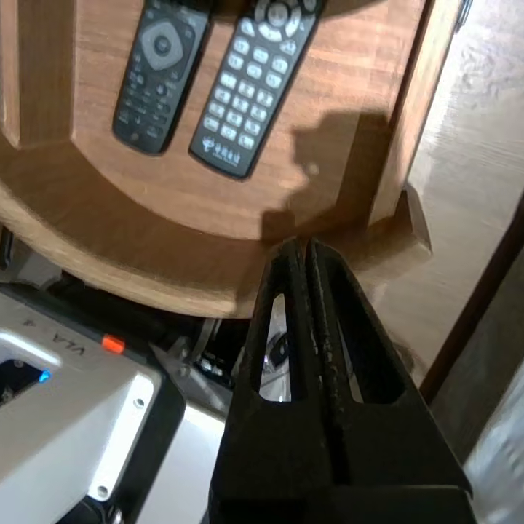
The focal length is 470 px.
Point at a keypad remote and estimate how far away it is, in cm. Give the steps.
Pixel: (272, 37)
Opposite edges: (222, 63), (285, 92)
Apparent span = √((285 - 222)² + (92 - 63)²) = 69 px
Real span ≈ 4.9 cm
Distance = focal length · real span / apparent span = 470 · 4.9 / 69 = 33.4 cm
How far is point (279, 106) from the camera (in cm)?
32.5
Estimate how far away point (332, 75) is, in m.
0.322
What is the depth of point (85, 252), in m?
0.313
